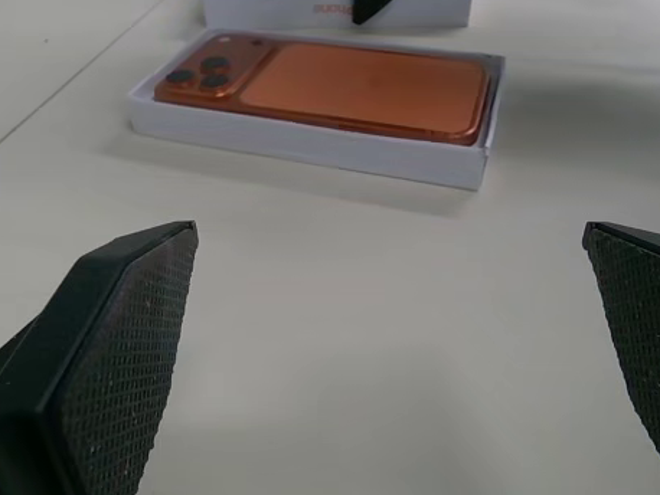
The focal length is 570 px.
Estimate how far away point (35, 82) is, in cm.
32.7
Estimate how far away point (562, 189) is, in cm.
23.6
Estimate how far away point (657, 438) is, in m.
0.080
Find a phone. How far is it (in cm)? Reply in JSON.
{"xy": [391, 94], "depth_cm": 26.8}
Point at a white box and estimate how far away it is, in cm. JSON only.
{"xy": [257, 2], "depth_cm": 37.8}
